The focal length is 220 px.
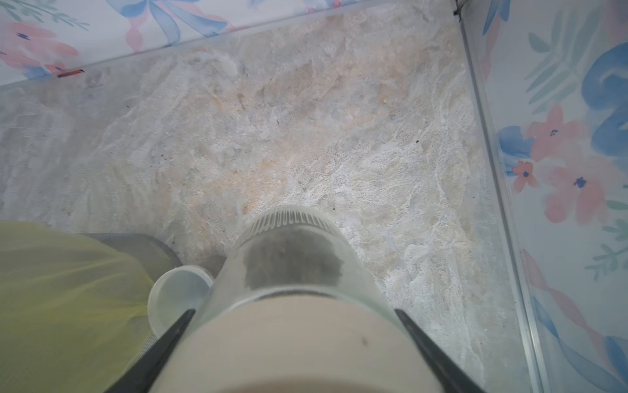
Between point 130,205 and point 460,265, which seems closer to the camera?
point 460,265

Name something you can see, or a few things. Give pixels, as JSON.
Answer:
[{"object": "jar", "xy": [289, 224]}]

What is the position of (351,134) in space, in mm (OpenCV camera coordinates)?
(83, -94, 356)

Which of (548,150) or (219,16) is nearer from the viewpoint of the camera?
(548,150)

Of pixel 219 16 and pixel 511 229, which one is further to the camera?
pixel 219 16

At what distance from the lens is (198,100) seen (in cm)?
38.4

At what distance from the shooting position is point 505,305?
1.046ft

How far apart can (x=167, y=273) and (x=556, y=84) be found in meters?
0.527

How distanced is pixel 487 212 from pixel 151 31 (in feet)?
2.060

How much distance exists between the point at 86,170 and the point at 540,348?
79.2cm

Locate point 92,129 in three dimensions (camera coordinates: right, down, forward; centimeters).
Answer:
(-37.5, -11.3, 39.7)

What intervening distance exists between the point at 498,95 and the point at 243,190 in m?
0.448

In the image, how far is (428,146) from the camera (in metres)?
0.345

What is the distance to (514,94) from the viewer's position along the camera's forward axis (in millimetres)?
336

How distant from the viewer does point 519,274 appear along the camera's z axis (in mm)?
344

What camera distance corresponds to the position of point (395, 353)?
0.060m

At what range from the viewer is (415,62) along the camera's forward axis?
357mm

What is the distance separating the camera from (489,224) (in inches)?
12.89
